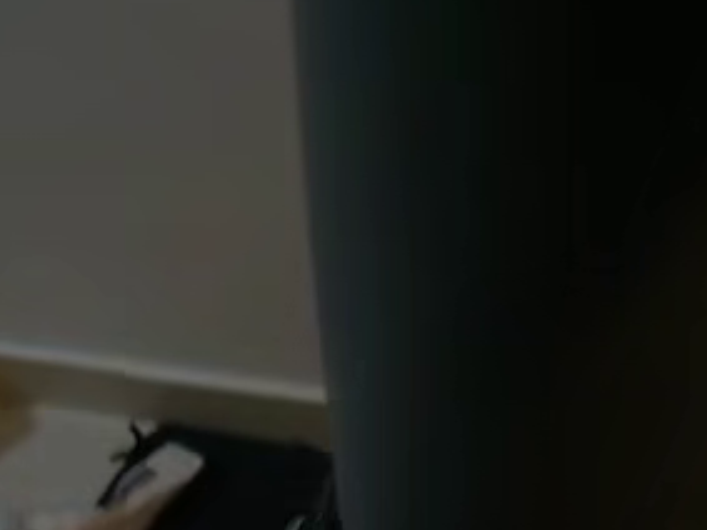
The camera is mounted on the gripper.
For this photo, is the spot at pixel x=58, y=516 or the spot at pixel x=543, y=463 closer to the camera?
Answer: the spot at pixel x=543, y=463
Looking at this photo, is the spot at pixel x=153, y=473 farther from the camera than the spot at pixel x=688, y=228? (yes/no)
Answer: yes
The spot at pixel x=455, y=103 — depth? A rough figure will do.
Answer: ~5 centimetres
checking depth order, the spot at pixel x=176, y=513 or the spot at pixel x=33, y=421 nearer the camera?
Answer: the spot at pixel x=176, y=513
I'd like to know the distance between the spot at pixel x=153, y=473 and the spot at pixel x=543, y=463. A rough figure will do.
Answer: ~91 centimetres
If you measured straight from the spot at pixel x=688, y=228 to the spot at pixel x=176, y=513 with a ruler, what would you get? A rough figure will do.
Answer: ~92 centimetres
